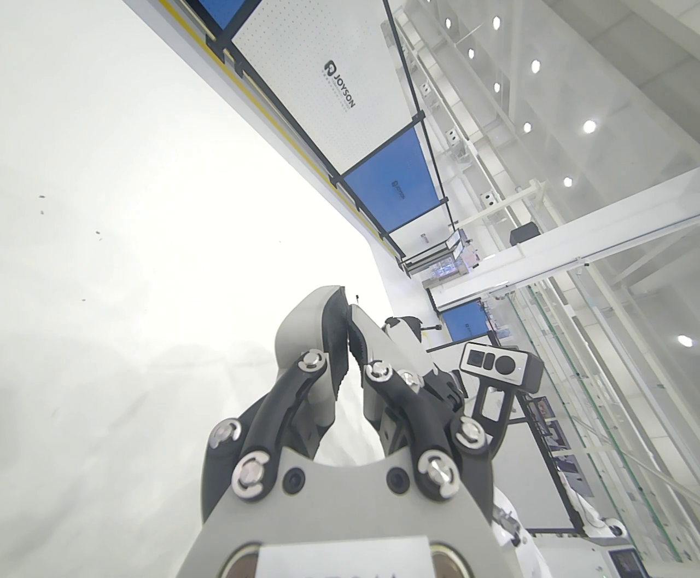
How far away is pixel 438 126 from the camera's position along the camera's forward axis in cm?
437.4

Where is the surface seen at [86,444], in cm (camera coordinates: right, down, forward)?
(-13.4, 7.1, 12.3)

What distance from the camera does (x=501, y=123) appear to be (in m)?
4.350

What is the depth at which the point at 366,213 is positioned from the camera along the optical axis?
9.901 feet

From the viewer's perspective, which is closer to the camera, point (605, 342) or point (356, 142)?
point (356, 142)

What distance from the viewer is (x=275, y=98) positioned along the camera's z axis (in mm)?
1879

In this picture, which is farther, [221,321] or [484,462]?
[221,321]

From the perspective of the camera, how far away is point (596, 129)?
3.094 metres

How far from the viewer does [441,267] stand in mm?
4137

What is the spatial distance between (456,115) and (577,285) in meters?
3.626

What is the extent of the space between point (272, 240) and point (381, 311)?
35.0 centimetres

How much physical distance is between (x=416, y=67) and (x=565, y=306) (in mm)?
4862

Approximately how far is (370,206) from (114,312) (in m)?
3.057

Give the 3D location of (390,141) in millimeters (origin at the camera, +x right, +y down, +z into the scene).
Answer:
(414, -1537, 2296)

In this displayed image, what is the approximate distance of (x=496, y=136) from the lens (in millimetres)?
4390

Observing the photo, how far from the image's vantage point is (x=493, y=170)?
14.424 feet

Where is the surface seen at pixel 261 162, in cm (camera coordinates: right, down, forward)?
(-13.3, -22.5, 38.7)

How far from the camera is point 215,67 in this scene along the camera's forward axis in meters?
1.534

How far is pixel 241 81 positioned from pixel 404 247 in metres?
2.697

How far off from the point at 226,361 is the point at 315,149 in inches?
99.92

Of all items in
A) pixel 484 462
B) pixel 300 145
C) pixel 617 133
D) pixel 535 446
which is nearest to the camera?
pixel 484 462

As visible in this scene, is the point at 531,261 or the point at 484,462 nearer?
the point at 484,462

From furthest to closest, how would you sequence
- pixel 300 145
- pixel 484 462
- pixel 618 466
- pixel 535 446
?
pixel 618 466 > pixel 300 145 > pixel 535 446 > pixel 484 462
